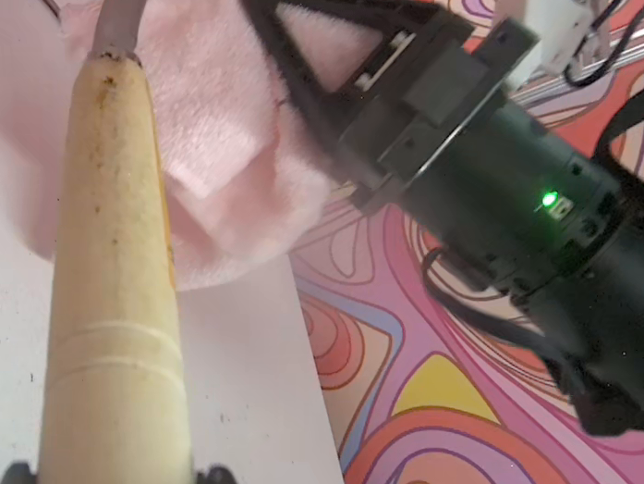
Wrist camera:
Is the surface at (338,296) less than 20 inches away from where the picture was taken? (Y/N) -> N.
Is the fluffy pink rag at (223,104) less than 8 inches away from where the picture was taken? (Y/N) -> N.
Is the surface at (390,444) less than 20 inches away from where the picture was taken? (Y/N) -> N.
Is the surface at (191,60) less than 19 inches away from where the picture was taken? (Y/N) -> Y.
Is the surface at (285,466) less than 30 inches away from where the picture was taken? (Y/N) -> Y.
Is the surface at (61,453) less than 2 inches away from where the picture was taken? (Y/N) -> N.
